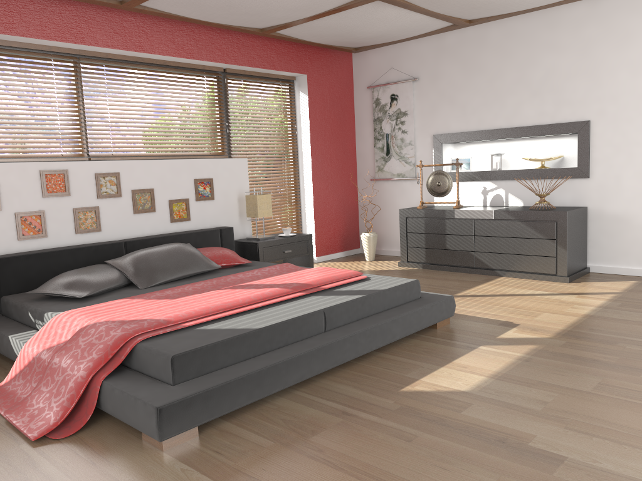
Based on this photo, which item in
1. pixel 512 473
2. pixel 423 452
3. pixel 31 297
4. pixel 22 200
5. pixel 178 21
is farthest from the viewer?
pixel 178 21

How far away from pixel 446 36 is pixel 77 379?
4949mm

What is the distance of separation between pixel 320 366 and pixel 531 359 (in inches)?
44.7

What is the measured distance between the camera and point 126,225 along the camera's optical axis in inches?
180

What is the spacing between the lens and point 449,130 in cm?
590

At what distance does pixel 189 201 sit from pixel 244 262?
3.14ft

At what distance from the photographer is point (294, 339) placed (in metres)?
2.80

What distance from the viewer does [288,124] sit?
20.3 ft

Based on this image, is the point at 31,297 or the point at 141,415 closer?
the point at 141,415

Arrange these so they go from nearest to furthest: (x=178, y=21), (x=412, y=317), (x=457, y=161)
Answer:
(x=412, y=317)
(x=178, y=21)
(x=457, y=161)

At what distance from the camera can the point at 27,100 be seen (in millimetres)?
4216

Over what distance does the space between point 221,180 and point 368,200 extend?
1752 millimetres

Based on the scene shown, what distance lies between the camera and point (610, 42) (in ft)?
15.6

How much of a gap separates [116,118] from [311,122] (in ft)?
7.32

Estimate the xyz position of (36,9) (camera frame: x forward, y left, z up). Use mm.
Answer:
(4066, 2084, 1689)

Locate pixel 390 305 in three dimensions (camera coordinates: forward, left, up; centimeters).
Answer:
(339, -43, -40)

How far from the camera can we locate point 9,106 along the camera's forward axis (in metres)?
4.18

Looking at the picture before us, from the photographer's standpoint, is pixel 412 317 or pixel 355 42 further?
pixel 355 42

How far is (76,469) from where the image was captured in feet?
6.64

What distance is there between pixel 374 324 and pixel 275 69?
3612mm

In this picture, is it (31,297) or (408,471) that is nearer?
(408,471)

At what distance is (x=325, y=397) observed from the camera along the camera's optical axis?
8.40 feet

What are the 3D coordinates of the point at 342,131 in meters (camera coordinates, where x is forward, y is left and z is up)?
(6.59, -0.25, 1.29)
